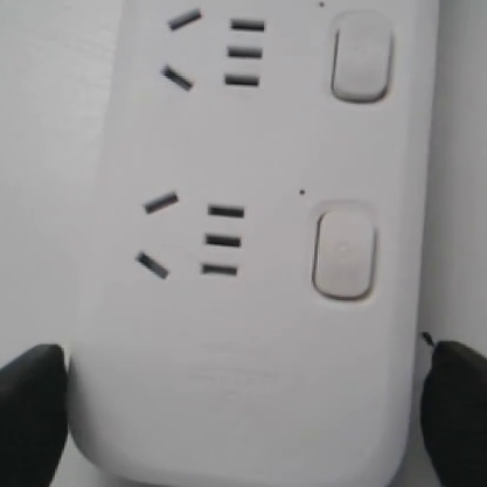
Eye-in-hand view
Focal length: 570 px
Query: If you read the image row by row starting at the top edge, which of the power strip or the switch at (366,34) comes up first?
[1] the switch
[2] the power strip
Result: 1
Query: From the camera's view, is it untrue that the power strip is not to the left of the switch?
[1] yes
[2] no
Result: 1
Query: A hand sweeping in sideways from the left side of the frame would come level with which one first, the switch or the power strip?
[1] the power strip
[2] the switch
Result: 1
